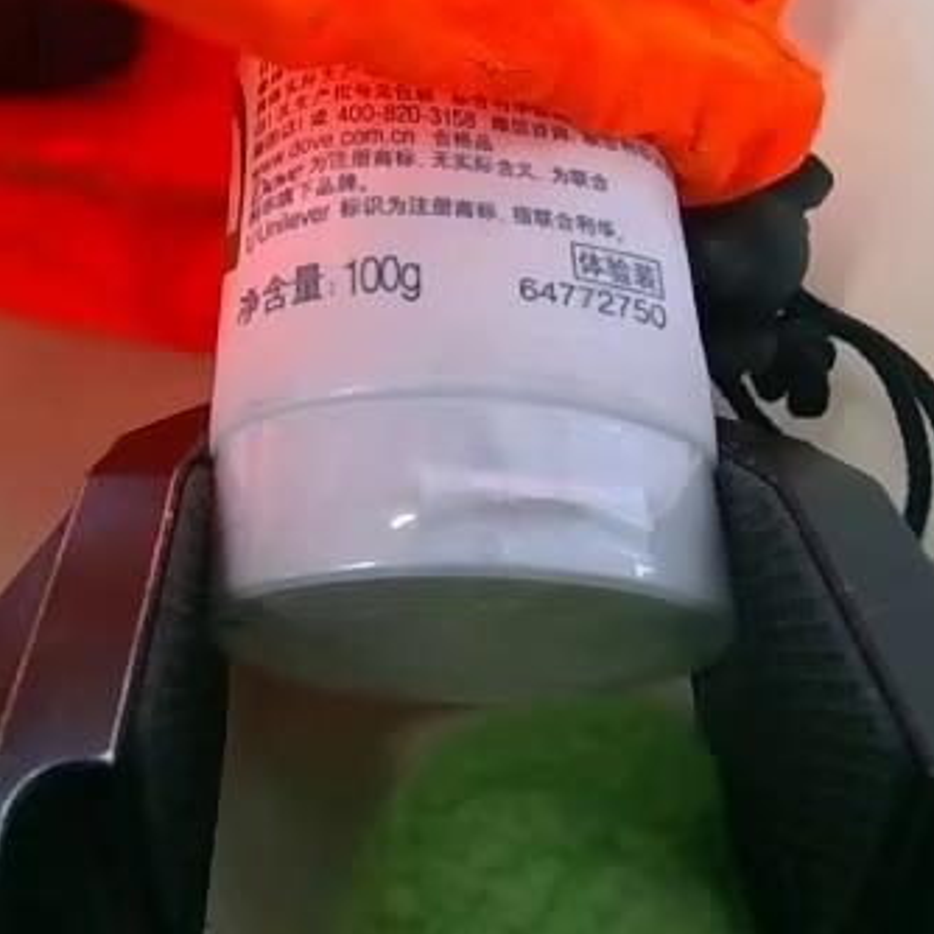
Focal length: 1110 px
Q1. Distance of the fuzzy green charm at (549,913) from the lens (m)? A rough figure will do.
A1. Maybe 0.08m.

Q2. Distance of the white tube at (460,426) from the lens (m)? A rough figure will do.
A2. Maybe 0.07m.

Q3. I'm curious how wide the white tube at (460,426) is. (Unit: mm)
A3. roughly 35mm

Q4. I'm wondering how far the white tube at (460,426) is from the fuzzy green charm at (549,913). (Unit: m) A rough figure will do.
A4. It comes to 0.03m.

